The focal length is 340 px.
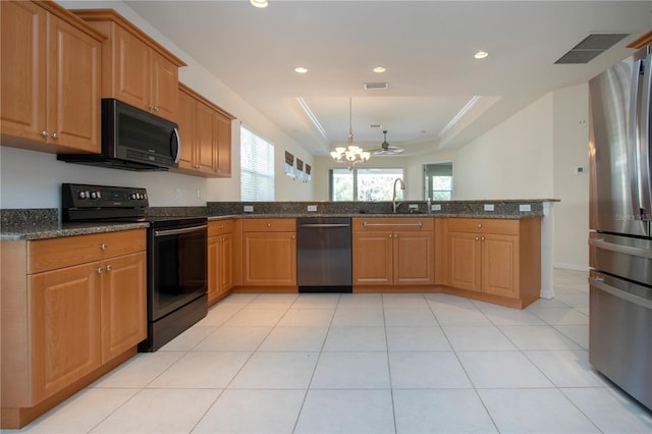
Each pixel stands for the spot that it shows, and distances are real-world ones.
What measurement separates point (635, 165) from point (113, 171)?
130 inches

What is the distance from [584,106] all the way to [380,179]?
6726mm

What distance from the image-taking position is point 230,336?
266cm

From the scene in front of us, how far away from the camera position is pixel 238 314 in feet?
10.6

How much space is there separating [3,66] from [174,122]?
1296 millimetres

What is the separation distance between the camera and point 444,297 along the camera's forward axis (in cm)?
375

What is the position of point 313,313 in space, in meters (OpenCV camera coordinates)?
(-0.12, 0.92, 3.26)

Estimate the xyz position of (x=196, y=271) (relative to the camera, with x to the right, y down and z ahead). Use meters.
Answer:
(-1.12, 0.47, 2.93)

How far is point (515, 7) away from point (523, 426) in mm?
3016

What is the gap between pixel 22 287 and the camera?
150cm

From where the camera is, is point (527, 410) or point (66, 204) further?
point (66, 204)

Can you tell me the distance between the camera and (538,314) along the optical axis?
315cm

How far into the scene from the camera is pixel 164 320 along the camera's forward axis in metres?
2.48

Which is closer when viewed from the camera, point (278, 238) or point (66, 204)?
point (66, 204)

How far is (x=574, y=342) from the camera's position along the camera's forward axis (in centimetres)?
248

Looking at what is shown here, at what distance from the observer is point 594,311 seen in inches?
78.9

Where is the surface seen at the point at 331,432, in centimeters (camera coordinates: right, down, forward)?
(2, 96, 152)

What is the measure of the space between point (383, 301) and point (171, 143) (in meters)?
2.55

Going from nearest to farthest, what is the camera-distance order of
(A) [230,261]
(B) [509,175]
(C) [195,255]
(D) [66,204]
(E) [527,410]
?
(E) [527,410]
(D) [66,204]
(C) [195,255]
(A) [230,261]
(B) [509,175]

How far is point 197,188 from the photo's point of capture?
3.92 m

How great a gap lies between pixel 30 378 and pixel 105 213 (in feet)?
4.16

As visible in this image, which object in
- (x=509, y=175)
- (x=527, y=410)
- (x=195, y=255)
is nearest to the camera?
(x=527, y=410)

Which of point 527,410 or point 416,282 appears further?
point 416,282
